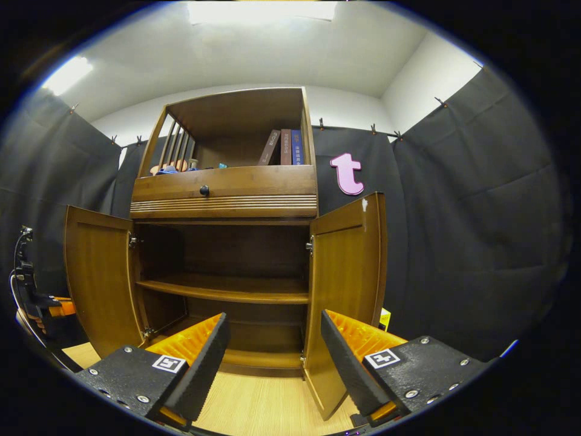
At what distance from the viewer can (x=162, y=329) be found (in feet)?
1.708

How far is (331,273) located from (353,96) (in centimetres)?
288.0

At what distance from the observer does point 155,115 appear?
168.7cm

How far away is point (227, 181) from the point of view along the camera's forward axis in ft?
1.636

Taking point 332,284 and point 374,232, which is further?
point 332,284

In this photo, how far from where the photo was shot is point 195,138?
941mm

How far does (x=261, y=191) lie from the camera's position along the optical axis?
1.612ft

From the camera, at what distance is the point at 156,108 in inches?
66.82

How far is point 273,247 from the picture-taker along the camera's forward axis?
854 millimetres

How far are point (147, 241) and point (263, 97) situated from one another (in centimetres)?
80.0

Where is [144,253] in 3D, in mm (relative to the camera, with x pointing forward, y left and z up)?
(521, 503, -138)

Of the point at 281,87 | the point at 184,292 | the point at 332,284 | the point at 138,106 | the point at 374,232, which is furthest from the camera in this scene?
the point at 138,106

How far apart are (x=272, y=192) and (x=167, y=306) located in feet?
2.256

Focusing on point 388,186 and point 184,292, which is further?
point 388,186

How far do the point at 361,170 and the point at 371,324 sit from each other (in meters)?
1.127

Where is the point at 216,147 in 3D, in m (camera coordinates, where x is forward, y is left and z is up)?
(0.960, 0.401, 0.452)

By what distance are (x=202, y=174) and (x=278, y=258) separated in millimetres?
530

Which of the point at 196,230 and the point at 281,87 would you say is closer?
the point at 281,87

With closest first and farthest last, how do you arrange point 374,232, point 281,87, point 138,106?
point 374,232 < point 281,87 < point 138,106

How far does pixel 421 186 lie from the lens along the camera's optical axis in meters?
0.986

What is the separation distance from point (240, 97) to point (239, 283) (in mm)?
863

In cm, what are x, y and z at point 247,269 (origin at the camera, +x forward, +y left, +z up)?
(82.6, 18.9, -26.5)

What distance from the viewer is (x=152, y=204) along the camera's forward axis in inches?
18.50
